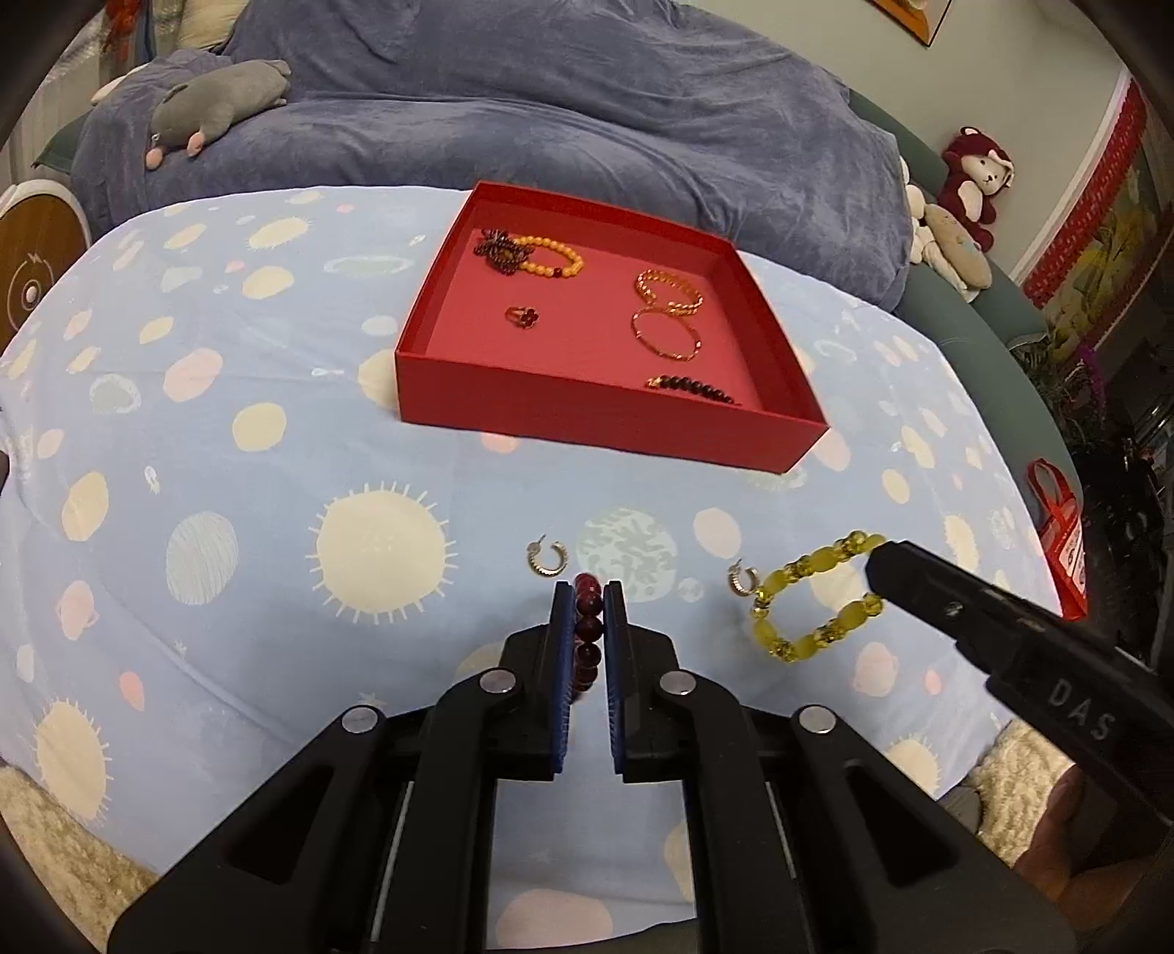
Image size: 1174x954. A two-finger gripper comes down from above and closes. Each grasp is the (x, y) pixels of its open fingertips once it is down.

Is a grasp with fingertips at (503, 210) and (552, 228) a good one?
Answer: No

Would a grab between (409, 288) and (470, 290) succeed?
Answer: Yes

